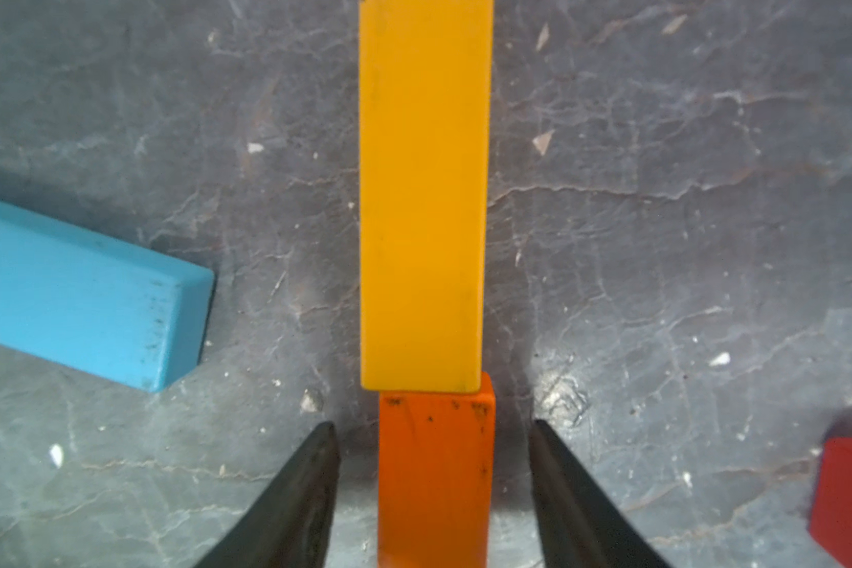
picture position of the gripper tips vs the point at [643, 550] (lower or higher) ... Higher.
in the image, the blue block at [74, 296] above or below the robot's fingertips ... Above.
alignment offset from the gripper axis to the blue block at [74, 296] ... Left by 3.5 inches, up by 1.6 inches.
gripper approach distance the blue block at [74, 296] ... 0.3 inches.
